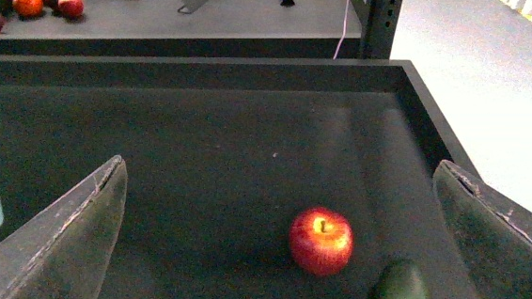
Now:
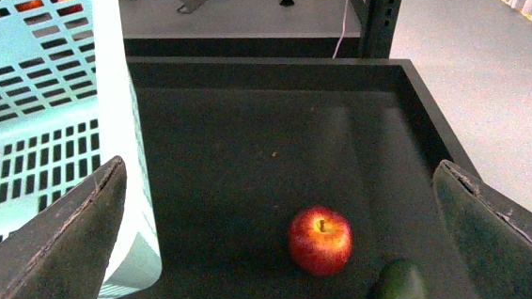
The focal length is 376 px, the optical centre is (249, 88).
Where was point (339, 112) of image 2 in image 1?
[340, 113]
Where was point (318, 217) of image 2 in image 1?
[319, 218]
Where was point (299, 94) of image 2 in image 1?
[299, 95]
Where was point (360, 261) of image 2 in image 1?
[361, 262]
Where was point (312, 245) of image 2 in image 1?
[313, 246]
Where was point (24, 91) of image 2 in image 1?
moved
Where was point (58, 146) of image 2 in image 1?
moved
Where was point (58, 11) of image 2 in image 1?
moved
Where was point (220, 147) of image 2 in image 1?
[221, 147]
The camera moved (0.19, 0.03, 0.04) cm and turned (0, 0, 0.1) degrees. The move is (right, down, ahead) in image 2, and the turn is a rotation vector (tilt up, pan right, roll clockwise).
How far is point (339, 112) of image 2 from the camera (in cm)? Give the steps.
In image 1: (340, 113)
Lens distortion: small
Without the rotation = (340, 113) rotated by (0, 0, -0.1) degrees = (340, 113)
Parallax in x = 340 - 339 = 1 px, too small to triangulate
Estimated depth ≈ 77.0 cm
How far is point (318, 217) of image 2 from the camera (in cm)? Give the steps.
In image 1: (319, 218)
Lens distortion: small
Without the rotation = (319, 218) rotated by (0, 0, -0.1) degrees = (319, 218)
Parallax in x = 319 - 318 = 1 px, too small to triangulate
Estimated depth ≈ 48.8 cm
